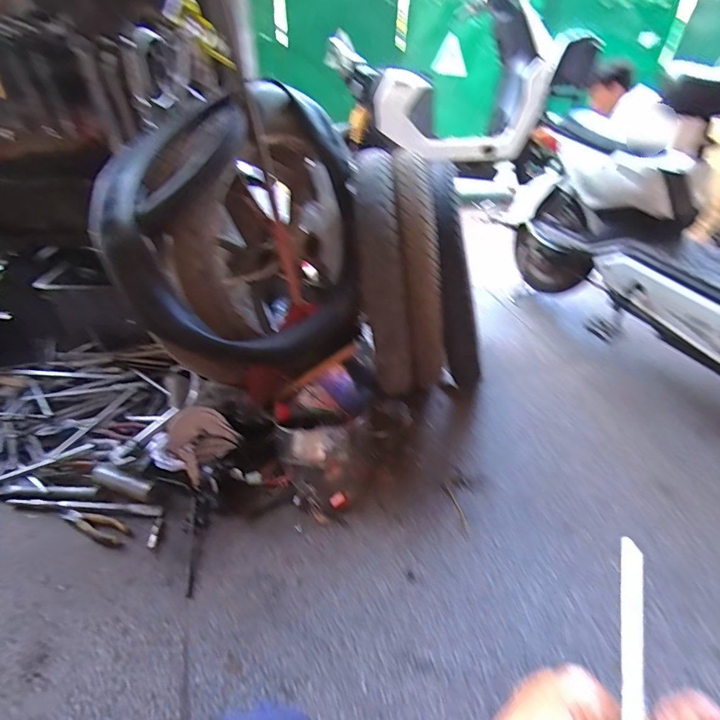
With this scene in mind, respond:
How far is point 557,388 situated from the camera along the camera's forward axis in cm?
115.5

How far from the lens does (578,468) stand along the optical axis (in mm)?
991

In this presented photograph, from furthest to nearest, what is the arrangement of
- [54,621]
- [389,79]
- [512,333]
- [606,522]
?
1. [389,79]
2. [512,333]
3. [606,522]
4. [54,621]

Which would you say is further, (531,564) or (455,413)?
(455,413)

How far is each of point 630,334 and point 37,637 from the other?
1.502 metres

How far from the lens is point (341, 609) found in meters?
0.742

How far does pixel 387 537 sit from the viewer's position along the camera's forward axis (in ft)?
2.764

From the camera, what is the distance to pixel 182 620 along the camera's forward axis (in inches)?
29.04

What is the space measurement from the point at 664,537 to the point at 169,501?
106.4 centimetres

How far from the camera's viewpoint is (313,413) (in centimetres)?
97.1

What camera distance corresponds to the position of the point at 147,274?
33.03 inches

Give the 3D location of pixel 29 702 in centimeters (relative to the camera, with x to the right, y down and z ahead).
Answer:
(-53.1, 55.1, 65.9)

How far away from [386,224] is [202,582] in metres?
0.775

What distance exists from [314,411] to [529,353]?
703mm

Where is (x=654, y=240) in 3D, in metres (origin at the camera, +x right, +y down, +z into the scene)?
(0.853, -0.347, 1.189)

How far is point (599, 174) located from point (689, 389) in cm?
65.3

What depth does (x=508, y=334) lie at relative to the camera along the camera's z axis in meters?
1.341

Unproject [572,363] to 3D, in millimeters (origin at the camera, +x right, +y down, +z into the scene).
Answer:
(625, 10, 1207)

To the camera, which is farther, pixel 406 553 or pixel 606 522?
pixel 606 522

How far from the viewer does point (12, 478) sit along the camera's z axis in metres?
0.972

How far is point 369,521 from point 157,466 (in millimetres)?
495

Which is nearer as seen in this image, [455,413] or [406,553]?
[406,553]

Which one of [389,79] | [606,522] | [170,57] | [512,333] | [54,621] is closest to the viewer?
[54,621]
